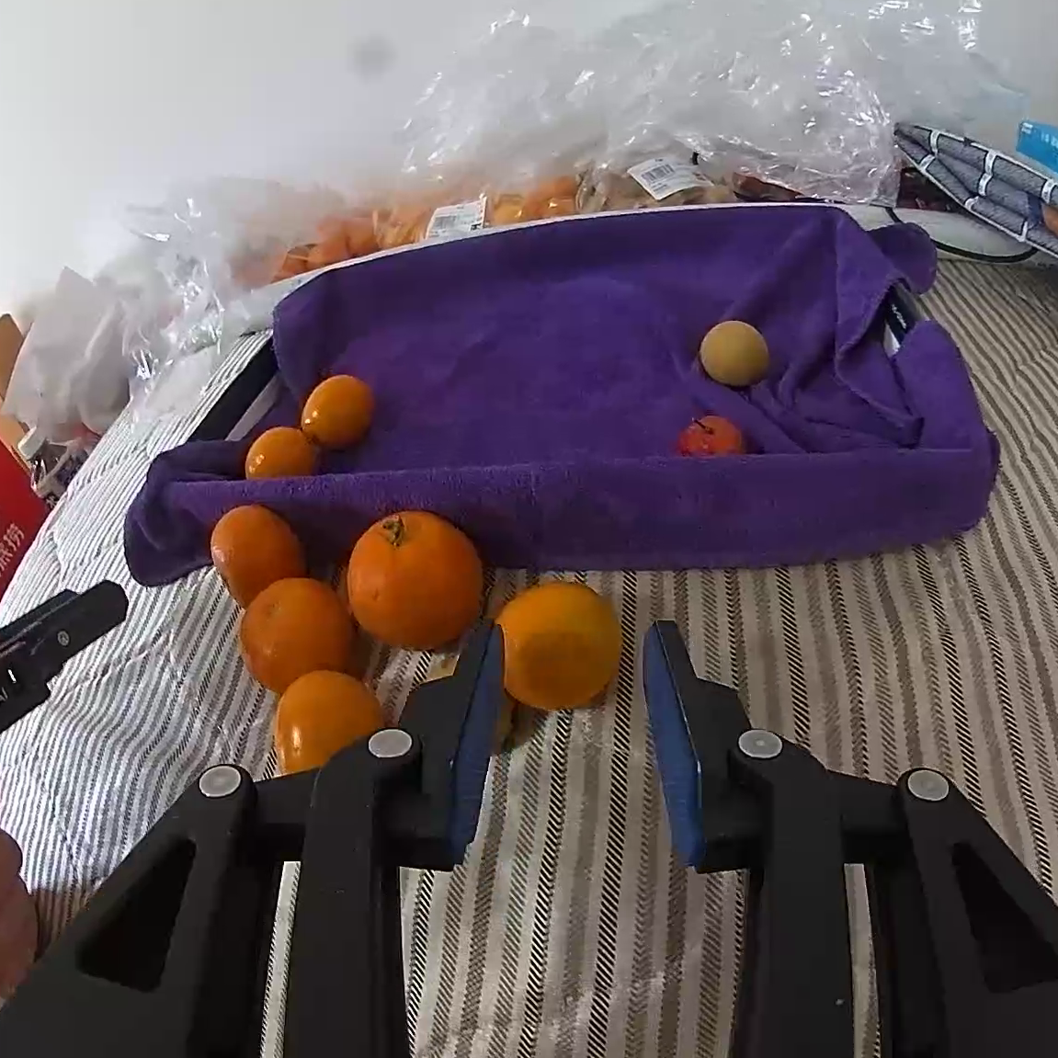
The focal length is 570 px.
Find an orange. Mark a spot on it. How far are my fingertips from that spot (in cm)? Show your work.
Where the fingertips would meet: at (575, 648), depth ≈ 12.9 cm
Orange: at (560, 644), depth ≈ 13.6 cm
Forward = object depth - fingertip depth = 13.6 - 12.9 = 0.7 cm
Right of the fingertips ≈ -0.4 cm
Down from the fingertips ≈ 0.1 cm
Distance = sqrt(forward^2 + right^2 + down^2) = sqrt(0.7^2 + (-0.4)^2 + 0.1^2) = 0.8 cm
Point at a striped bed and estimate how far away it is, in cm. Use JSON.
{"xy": [1019, 694], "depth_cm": 11.5}
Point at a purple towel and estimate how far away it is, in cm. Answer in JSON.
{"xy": [607, 346], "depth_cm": 25.5}
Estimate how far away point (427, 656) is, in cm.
16.9
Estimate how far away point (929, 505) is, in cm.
14.1
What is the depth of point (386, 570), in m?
0.152
